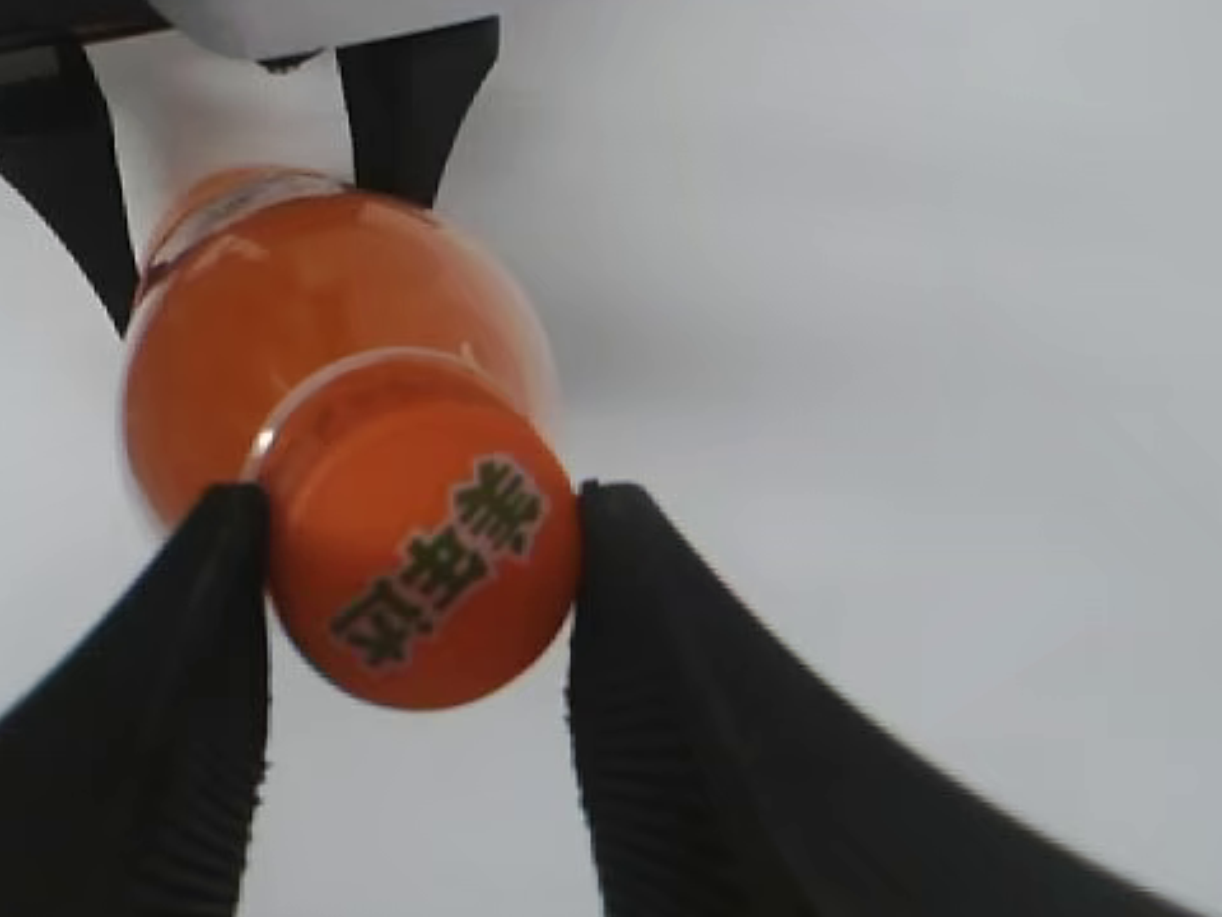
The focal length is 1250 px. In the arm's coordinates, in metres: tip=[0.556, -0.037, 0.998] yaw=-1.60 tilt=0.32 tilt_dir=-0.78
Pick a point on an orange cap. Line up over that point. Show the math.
Orange cap: pixel (423, 551)
Going straight down, the gripper lands at: (426, 587)
Offset right in the image ≈ -0.001 m
Offset up in the image ≈ 0.005 m
Image right, in the arm's axes = (cos(yaw), sin(yaw)) = (cos(-1.60), sin(-1.60)) = (-0.029, -1.000)
Image up, in the arm's axes = (-sin(yaw), cos(yaw)) = (1.000, -0.029)
Move = offset right · image right + offset up · image up = -0.001 · (-0.029, -1.000) + 0.005 · (1.000, -0.029) = (0.005, 0.001) m
Target = tip + move = (0.556, -0.037) + (0.005, 0.001) = (0.561, -0.036) m
Length of the move = √(0.005² + 0.001²) = 0.005 m
Lined up already (within 0.02 m)? 0.005 < 0.02, so yes
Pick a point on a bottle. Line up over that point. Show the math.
Bottle: pixel (334, 352)
Going straight down, the gripper lands at: (426, 587)
Offset right in the image ≈ -0.004 m
Offset up in the image ≈ 0.018 m
Image right, in the arm's axes = (cos(yaw), sin(yaw)) = (cos(-1.60), sin(-1.60)) = (-0.029, -1.000)
Image up, in the arm's axes = (-sin(yaw), cos(yaw)) = (1.000, -0.029)
Move = offset right · image right + offset up · image up = -0.004 · (-0.029, -1.000) + 0.018 · (1.000, -0.029) = (0.018, 0.003) m
Target = tip + move = (0.556, -0.037) + (0.018, 0.003) = (0.574, -0.034) m
Length of the move = √(0.018² + 0.003²) = 0.018 m
Lined up already (within 0.02 m)? 0.018 < 0.02, so yes
